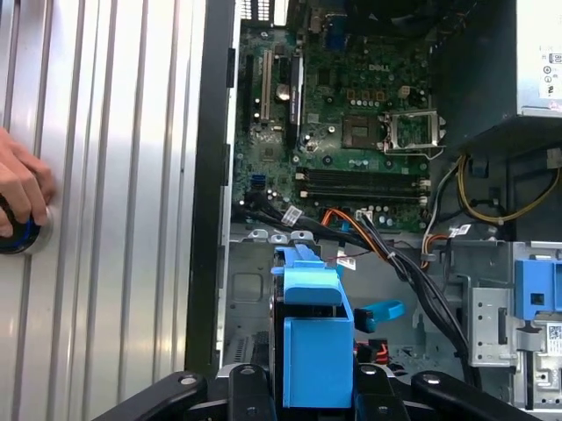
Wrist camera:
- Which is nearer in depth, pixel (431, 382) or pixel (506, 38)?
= pixel (431, 382)
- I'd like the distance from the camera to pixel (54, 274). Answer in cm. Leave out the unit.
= 41.8
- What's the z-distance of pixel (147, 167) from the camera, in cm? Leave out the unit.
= 43.2
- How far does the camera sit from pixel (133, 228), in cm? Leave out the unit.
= 42.6
